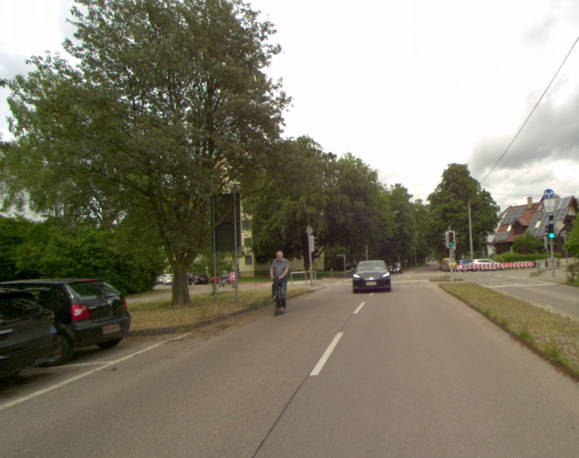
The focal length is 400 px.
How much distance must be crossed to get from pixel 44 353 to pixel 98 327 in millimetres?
1356

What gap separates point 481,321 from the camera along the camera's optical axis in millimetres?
9156

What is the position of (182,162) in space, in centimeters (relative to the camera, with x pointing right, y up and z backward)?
(-248, 164, -1135)

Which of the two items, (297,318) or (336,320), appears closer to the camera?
(336,320)

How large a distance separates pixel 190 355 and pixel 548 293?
45.5 feet

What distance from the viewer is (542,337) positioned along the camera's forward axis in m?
6.32

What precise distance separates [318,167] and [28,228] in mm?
23017

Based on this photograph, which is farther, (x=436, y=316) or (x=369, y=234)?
(x=369, y=234)

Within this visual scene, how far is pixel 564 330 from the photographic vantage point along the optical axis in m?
6.79

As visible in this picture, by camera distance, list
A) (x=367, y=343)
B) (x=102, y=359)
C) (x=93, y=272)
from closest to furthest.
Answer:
(x=367, y=343), (x=102, y=359), (x=93, y=272)

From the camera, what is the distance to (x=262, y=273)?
208ft

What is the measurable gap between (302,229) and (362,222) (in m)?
8.18

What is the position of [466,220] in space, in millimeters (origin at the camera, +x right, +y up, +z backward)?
(30504, 1692, -63612)

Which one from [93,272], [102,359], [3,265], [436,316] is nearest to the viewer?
[102,359]

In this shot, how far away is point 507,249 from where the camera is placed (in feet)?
169

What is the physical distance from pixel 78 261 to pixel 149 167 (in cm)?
1158

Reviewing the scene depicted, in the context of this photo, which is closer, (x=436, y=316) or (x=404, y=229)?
(x=436, y=316)

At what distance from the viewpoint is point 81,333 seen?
7.73m

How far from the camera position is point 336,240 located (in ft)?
180

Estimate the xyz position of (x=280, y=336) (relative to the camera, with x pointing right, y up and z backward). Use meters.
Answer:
(-0.09, -2.38, -8.99)

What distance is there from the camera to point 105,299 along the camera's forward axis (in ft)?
28.9

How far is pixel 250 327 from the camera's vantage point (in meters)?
10.9

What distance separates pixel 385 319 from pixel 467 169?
2395 inches
